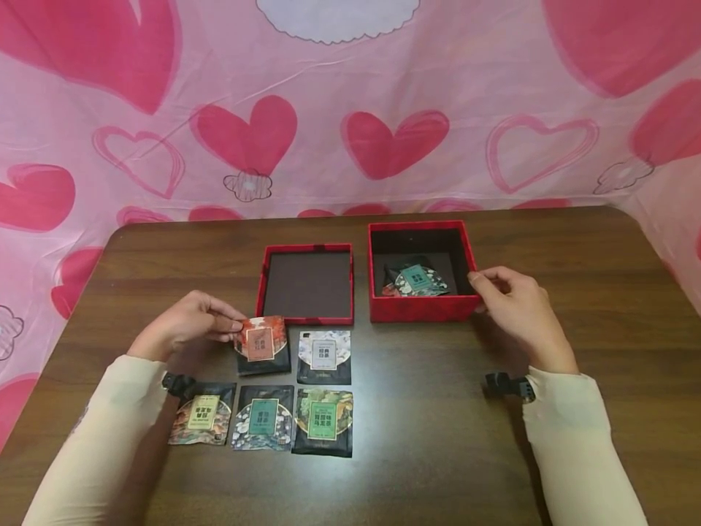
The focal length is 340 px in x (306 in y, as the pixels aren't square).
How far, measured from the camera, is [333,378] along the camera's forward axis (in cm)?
49.1

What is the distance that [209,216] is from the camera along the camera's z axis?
674 millimetres

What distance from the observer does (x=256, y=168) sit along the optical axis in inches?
22.01

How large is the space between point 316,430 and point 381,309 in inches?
7.83

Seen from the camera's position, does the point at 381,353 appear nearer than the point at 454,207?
Yes

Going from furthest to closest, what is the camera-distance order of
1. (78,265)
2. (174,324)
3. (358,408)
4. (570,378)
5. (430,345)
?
(78,265) > (430,345) > (358,408) > (174,324) > (570,378)

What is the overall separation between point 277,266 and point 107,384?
1.036 feet

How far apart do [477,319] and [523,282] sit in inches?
4.86

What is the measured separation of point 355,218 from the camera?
665 millimetres

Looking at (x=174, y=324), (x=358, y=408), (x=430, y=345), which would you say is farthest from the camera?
(x=430, y=345)

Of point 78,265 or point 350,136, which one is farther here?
point 78,265

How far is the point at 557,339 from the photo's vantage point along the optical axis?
0.388 meters

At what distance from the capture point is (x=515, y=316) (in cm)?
40.8

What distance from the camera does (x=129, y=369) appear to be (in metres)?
0.362

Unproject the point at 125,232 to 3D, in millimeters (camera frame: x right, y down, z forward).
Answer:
(-476, -71, 678)

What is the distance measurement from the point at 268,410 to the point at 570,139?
60.9 cm

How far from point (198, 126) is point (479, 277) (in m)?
0.461

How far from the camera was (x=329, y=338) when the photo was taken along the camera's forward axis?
1.726ft

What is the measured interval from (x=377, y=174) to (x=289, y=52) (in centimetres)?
24.4

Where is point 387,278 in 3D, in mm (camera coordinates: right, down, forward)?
(61, 29, 582)

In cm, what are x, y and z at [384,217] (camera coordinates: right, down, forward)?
(6.4, -9.9, 66.7)

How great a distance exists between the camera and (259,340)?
0.492 m

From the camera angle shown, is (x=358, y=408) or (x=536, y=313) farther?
(x=358, y=408)
